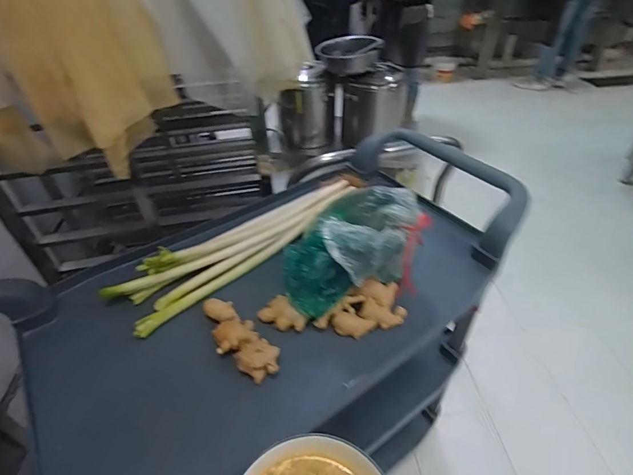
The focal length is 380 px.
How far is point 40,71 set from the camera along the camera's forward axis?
24.38 inches

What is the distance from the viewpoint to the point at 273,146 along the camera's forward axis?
254.1 cm

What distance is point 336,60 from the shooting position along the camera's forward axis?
2.243m

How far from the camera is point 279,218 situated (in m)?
0.866

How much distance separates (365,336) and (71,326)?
0.508 metres

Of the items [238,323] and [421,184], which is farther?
[421,184]

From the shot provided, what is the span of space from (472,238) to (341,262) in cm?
30.9

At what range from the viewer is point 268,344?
0.610 m

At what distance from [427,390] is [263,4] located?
0.892 meters

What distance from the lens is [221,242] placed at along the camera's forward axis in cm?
79.9

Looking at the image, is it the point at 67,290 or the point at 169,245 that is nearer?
the point at 67,290

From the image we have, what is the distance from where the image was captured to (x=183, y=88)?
2.438 feet

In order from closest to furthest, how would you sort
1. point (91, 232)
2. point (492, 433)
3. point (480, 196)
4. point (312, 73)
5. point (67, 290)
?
point (67, 290), point (91, 232), point (492, 433), point (480, 196), point (312, 73)

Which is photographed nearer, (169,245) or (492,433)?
(169,245)

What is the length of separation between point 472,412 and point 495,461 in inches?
5.91

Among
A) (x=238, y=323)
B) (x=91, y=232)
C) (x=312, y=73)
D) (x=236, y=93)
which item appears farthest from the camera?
(x=312, y=73)

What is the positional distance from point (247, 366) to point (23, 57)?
2.014 ft

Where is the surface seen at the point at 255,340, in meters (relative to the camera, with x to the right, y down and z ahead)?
(-0.099, 0.166, 0.611)

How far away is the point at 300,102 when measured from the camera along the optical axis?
222.4 cm

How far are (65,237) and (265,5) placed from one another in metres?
0.796

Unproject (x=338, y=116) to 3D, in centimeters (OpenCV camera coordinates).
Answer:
(14.2, -77.9, 244.8)

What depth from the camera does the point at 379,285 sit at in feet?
2.245

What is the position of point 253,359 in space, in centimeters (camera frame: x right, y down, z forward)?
(-9.7, 18.7, 58.4)
